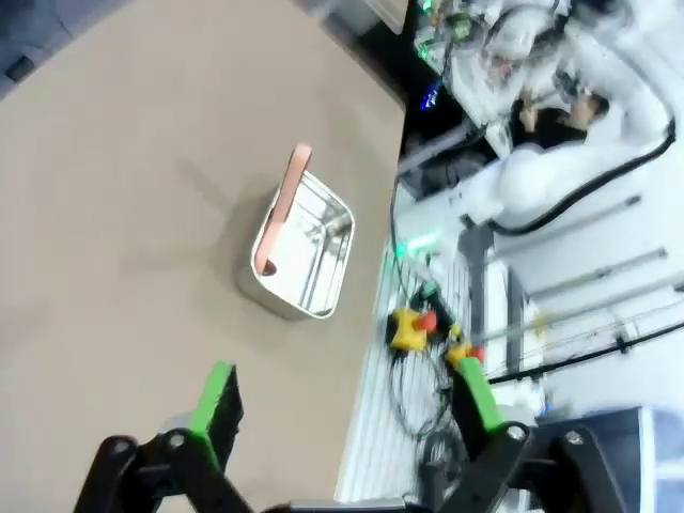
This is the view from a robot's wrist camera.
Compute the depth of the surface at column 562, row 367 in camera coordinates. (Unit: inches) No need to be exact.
26

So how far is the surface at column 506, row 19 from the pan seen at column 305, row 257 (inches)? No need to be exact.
28

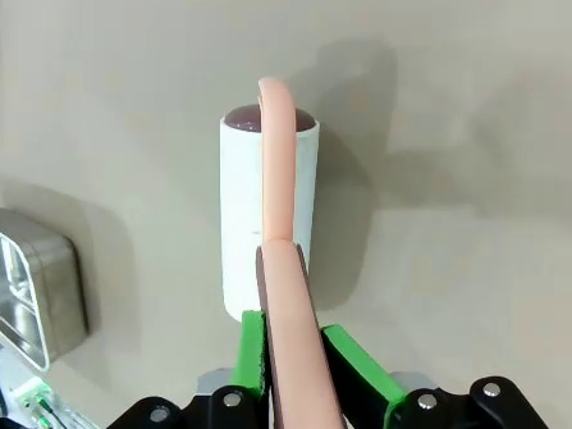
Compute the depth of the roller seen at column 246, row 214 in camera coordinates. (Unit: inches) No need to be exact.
8

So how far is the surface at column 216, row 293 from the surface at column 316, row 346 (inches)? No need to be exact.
7

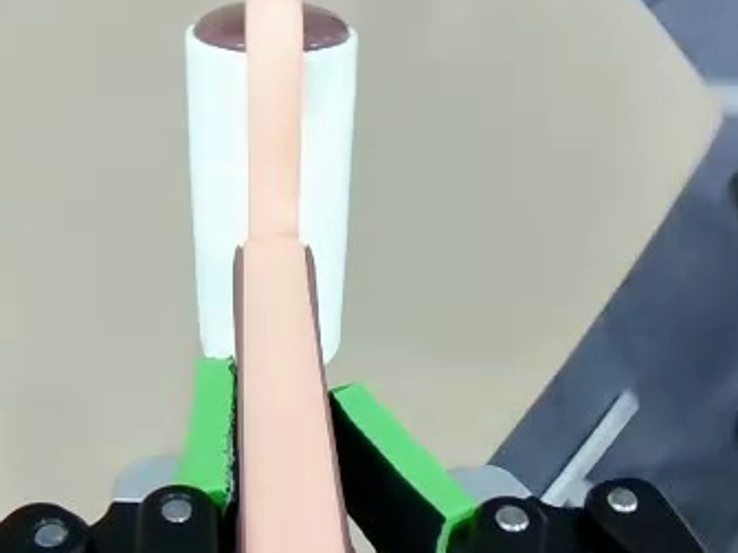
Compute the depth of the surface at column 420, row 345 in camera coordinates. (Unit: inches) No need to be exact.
22

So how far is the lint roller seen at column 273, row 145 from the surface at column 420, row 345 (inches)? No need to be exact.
16

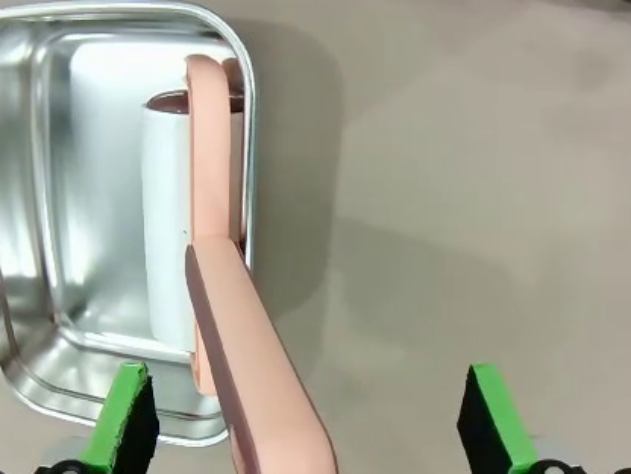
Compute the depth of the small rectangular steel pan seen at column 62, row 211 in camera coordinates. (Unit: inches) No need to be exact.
10

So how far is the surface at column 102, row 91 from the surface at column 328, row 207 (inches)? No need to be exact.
5

